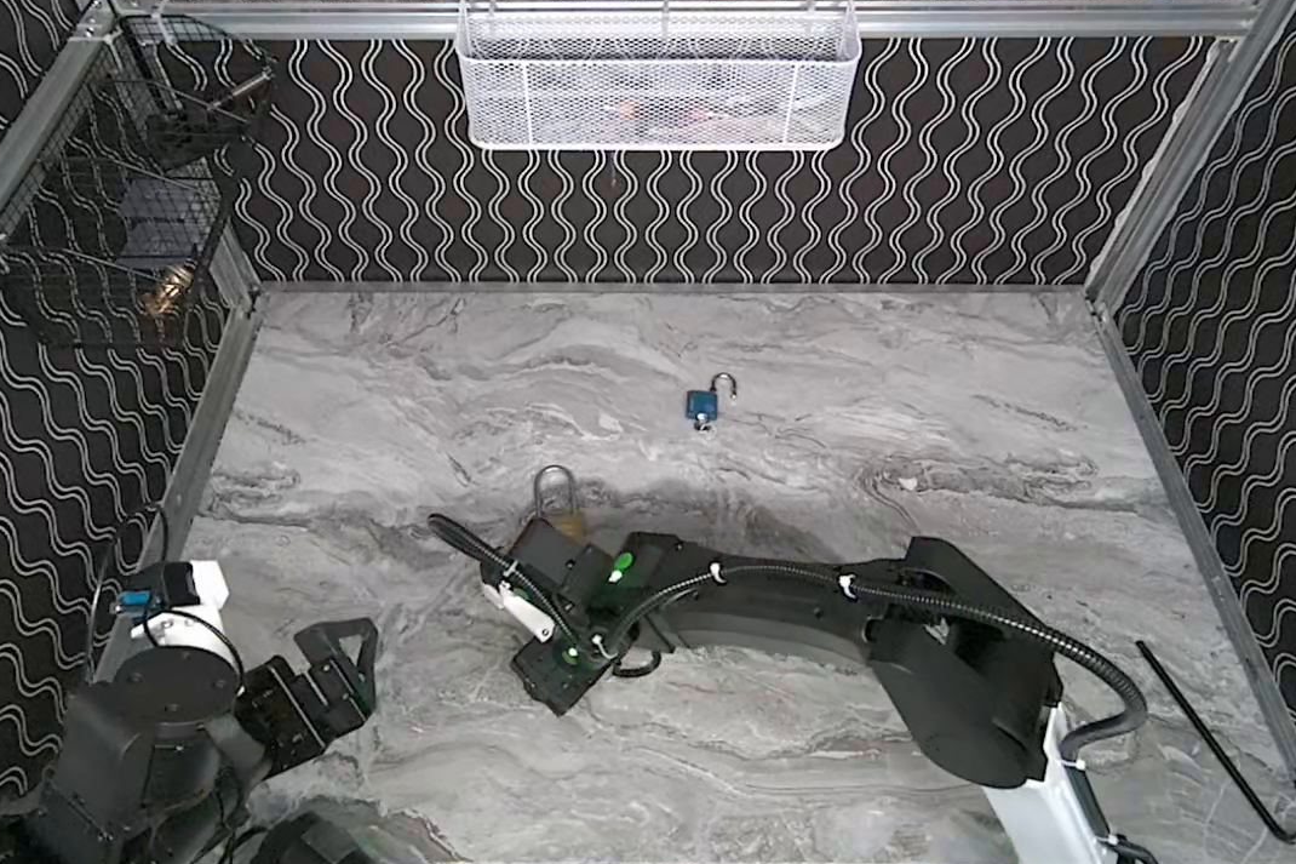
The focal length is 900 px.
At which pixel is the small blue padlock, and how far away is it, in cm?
(700, 404), 109.0 cm
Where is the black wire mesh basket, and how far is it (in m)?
(108, 230), 0.956 m
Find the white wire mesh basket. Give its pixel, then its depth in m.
(592, 78), 0.616 m
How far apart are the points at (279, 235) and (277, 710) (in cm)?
82.1
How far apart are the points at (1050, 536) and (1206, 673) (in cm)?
18.9
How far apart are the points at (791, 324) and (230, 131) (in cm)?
70.1
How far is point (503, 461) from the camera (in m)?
1.057
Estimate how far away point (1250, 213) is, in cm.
97.6
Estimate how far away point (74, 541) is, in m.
0.904
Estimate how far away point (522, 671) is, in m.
0.781
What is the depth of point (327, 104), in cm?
105.9
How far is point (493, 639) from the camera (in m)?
0.919
